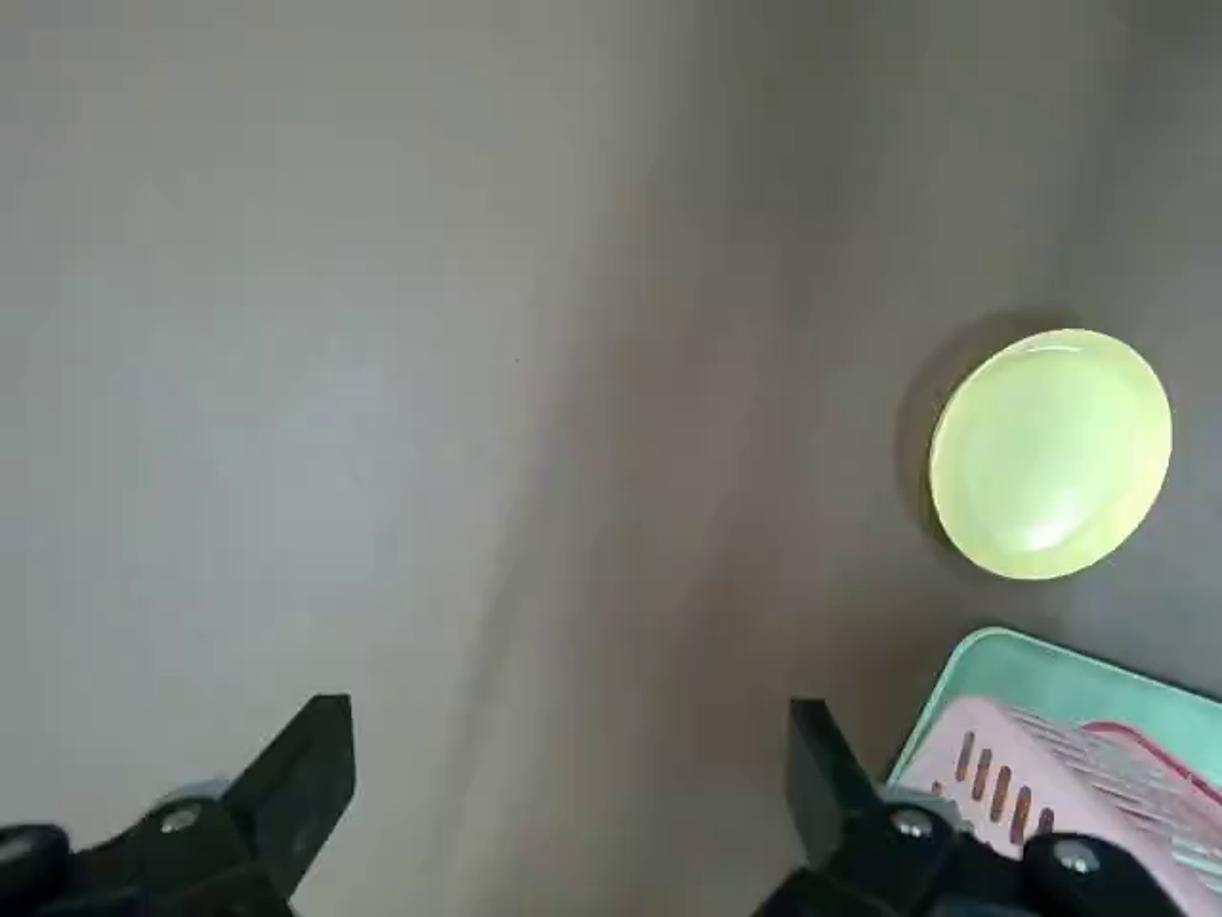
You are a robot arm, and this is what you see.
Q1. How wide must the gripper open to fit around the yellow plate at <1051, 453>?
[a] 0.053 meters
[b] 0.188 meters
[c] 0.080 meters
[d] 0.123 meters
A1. [b] 0.188 meters

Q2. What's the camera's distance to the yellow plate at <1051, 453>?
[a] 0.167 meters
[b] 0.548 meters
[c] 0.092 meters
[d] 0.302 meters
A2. [b] 0.548 meters

